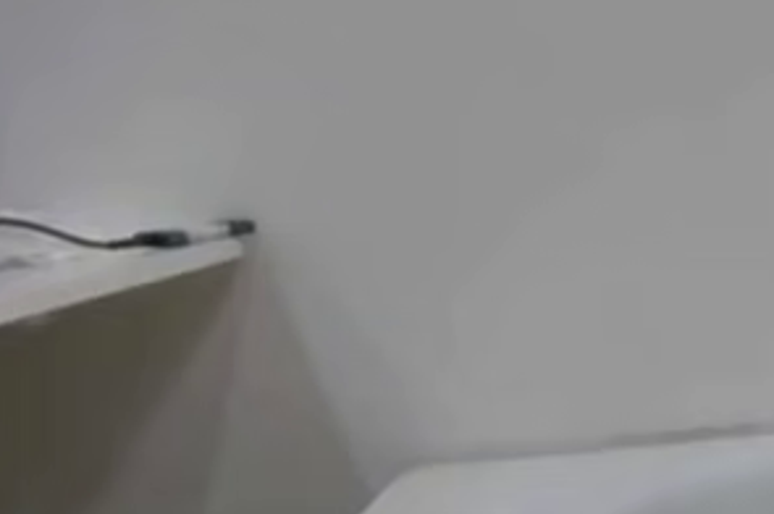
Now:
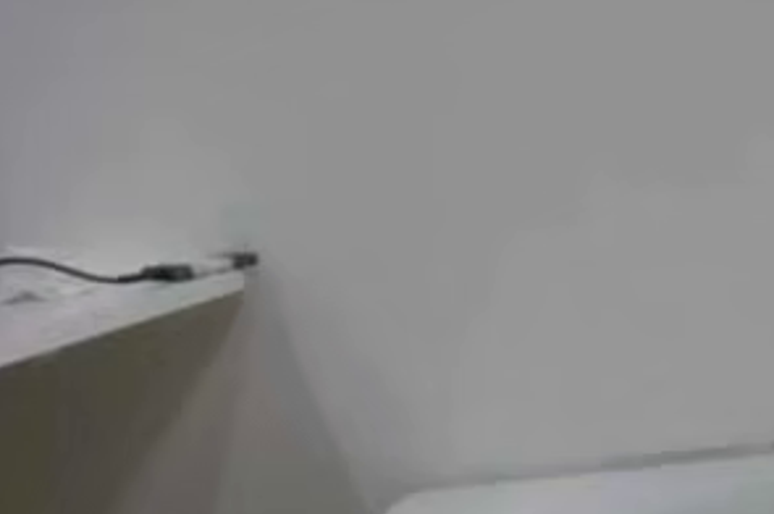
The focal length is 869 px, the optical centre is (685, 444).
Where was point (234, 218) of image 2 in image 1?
[231, 184]
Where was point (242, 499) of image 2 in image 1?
[239, 473]
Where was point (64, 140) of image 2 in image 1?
[56, 100]
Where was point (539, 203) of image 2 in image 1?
[545, 171]
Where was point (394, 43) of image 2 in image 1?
[397, 2]
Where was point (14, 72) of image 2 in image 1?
[4, 28]
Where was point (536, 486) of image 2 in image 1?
[539, 464]
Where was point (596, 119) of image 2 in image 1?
[605, 84]
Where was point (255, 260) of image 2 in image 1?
[252, 228]
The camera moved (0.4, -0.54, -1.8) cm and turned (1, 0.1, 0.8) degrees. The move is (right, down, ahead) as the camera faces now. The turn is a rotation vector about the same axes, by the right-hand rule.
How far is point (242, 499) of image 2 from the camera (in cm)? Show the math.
In image 1: (239, 473)
Lens distortion: small
With the camera's turn undone = (239, 473) rotated by (-1, -0.1, -0.8) degrees = (237, 494)
Shift in x = 237 - 242 = -5 px, too small to triangulate
Estimated depth ≈ 79.8 cm
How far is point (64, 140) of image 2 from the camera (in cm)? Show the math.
In image 1: (56, 100)
Lens distortion: too large to triangulate
Estimated depth ≈ 69.9 cm
